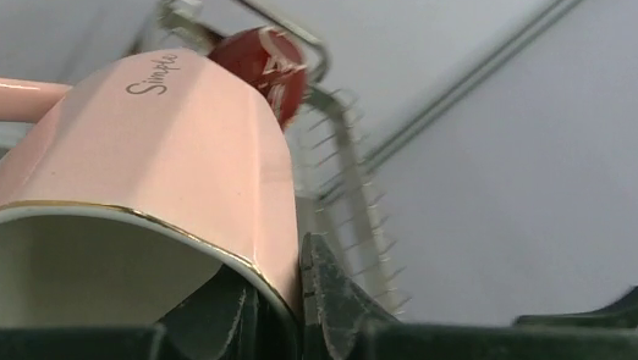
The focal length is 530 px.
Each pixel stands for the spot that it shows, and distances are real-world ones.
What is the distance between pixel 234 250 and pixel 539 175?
0.892 metres

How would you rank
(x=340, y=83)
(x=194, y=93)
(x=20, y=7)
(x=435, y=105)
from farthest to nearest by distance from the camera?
(x=435, y=105)
(x=340, y=83)
(x=20, y=7)
(x=194, y=93)

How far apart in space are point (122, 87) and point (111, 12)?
581 mm

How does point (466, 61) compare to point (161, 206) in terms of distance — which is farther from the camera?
point (466, 61)

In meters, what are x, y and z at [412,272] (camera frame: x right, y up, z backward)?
(0.181, -0.181, -1.041)

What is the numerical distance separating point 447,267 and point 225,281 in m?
0.934

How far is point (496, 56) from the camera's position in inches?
37.85

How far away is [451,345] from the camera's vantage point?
34 mm

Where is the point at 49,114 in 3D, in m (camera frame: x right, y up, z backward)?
(-0.064, 0.016, -0.122)

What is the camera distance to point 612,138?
83.4 cm

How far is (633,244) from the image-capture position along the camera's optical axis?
0.791 metres

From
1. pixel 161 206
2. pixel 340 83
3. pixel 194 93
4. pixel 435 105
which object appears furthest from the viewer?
pixel 435 105

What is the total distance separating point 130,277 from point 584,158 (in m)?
0.856

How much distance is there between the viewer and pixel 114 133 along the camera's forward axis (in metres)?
0.111

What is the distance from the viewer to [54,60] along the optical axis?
666 mm

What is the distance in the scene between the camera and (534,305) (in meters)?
0.874

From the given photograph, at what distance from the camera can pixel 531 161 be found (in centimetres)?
91.7

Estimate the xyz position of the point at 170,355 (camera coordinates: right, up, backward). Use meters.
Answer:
(-0.011, -0.013, -0.039)

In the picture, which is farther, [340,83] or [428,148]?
[428,148]

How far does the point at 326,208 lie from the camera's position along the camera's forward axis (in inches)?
47.72

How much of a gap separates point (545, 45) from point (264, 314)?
37.71 inches

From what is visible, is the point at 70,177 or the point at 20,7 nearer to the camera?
the point at 70,177
